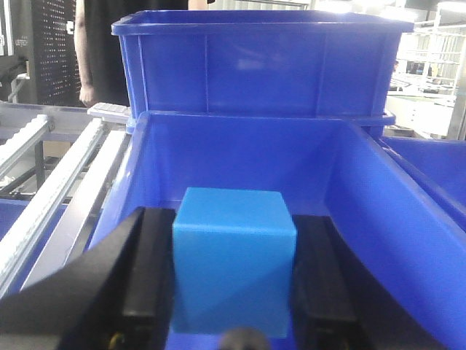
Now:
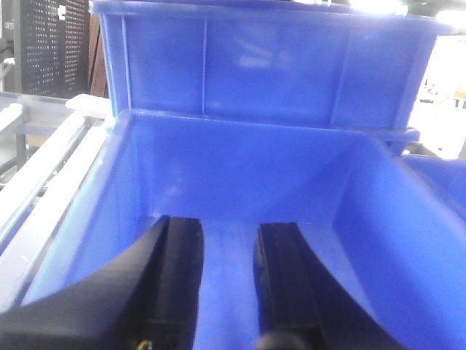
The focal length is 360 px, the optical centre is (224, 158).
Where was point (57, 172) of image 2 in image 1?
[84, 172]
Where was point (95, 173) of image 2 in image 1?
[127, 160]
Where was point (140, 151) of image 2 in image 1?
[158, 145]
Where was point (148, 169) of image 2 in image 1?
[164, 161]
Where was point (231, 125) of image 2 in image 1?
[232, 119]
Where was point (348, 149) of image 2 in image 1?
[332, 134]
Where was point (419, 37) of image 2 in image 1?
[385, 36]
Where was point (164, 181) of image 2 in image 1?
[179, 170]
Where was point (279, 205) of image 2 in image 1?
[277, 186]
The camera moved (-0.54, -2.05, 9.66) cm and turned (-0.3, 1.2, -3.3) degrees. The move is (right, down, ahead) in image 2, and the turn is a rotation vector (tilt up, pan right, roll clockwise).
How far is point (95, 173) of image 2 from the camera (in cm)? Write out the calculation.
Match in image 1: (127, 160)
Lens distortion: small
With the camera's turn undone = (127, 160) rotated by (0.3, -1.2, 3.3) degrees = (119, 152)
Shift in x = 119 - 95 = 24 px
Pixels from centre = 119 - 224 = -105 px
Depth = (focal length * move right - pixels from centre * move ahead) / shift = (360 * (-0.54) - (-105) * 9.66) / 24 = (-194.4 - (-1014.3)) / 24 = 819.9 / 24 = 34.2 cm
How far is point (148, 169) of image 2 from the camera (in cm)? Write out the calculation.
Match in image 1: (164, 161)
Lens distortion: small
With the camera's turn undone = (164, 161) rotated by (0.3, -1.2, 3.3) degrees = (156, 155)
Shift in y = 155 - 169 = -14 px
Pixels from centre = 155 - 158 = -3 px
Depth = (focal length * move down - pixels from centre * move ahead) / shift = (360 * (-2.05) - (-3) * 9.66) / (-14) = (-738 - (-28.98)) / (-14) = -709.02 / (-14) = 50.6 cm
